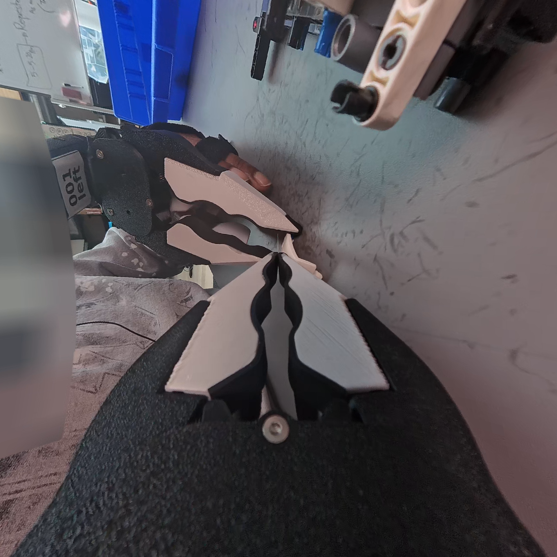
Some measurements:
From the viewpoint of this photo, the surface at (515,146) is 2.9 inches away.
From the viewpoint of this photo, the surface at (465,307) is 3.6 inches away.
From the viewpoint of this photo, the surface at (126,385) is 2.5 inches away.
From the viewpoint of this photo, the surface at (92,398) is 8.0 inches away.
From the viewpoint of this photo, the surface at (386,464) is 1.8 inches away.
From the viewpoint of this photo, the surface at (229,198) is 6.2 inches away.
